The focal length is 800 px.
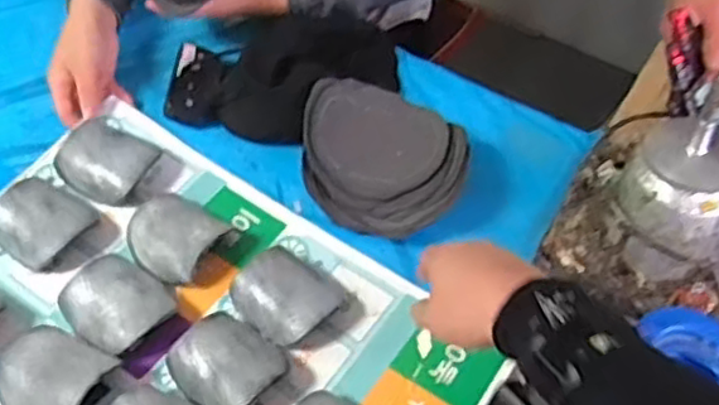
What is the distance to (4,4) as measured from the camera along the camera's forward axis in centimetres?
101.9

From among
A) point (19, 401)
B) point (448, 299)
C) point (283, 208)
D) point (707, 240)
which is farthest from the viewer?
point (283, 208)

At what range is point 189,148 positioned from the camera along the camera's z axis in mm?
882

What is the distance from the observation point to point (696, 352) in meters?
0.59

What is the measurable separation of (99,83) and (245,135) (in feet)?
0.56

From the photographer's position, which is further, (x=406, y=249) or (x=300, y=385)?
(x=406, y=249)

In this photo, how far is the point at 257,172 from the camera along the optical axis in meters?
0.87

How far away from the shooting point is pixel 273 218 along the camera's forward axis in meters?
0.83

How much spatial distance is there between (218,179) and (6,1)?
1.361 feet

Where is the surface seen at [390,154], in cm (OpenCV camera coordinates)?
(3.2, -4.9, 81.8)

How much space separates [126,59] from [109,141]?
0.657 feet

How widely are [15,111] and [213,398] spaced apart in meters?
0.45

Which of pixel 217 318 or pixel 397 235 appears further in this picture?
pixel 397 235

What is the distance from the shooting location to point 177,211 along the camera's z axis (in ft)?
2.57

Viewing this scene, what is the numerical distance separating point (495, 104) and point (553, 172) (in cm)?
11.3

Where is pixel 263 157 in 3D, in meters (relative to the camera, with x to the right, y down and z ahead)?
(-0.106, -0.050, 0.874)

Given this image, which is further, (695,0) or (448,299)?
(695,0)

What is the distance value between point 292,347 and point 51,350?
20.9cm

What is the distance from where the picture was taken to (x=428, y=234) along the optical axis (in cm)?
84.2

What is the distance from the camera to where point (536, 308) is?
18.50 inches

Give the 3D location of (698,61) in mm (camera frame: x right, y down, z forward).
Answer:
(323, -135, 761)

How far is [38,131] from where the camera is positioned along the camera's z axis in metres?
0.90

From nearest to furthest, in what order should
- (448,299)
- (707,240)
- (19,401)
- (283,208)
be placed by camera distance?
(448,299), (19,401), (707,240), (283,208)
